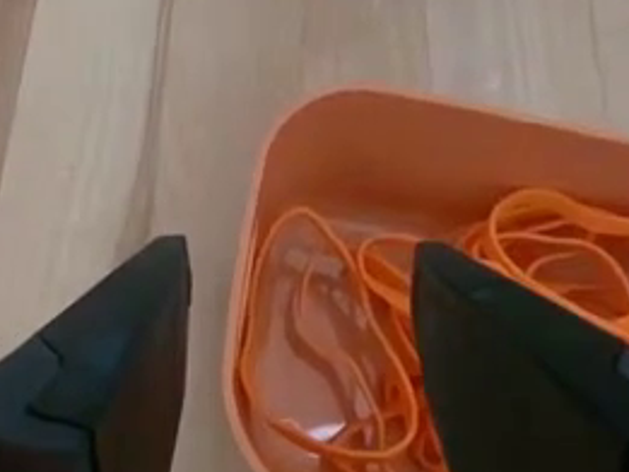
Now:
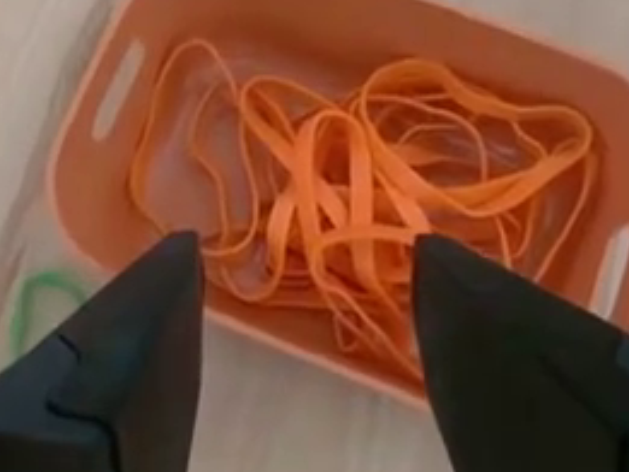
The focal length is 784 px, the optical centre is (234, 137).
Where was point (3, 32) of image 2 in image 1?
[31, 235]
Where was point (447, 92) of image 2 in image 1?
[564, 218]
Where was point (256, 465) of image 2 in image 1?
out of view
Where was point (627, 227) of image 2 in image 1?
out of view
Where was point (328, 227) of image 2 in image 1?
hidden
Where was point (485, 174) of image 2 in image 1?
out of view
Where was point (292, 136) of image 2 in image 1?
hidden
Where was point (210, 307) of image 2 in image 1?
out of view
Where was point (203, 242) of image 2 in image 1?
[347, 441]
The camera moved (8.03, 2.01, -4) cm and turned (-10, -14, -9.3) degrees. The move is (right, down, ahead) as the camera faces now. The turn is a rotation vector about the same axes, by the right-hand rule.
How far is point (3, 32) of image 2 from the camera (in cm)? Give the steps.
In image 1: (31, 235)
Lens distortion: small
With the camera's turn undone = (31, 235) rotated by (10, 14, 9.3) degrees = (225, 79)
Disparity in x = 225 - 3 = 222 px
Pixels from centre = 225 - 234 = -9 px
Depth = (focal length × move right - pixels from centre × move ahead) / disparity = (784 × 8.03 - (-9) × (-4)) / 222 = (6295.52 - 36) / 222 = 6259.52 / 222 = 28.2 cm
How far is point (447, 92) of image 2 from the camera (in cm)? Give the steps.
In image 1: (564, 218)
Lens distortion: small
With the camera's turn undone = (564, 218) rotated by (10, 14, 9.3) degrees = (806, 159)
Disparity in x = 806 - 447 = 359 px
Pixels from centre = 806 - 234 = 572 px
Depth = (focal length × move right - pixels from centre × move ahead) / disparity = (784 × 8.03 - 572 × (-4)) / 359 = (6295.52 - (-2288)) / 359 = 8583.52 / 359 = 23.9 cm
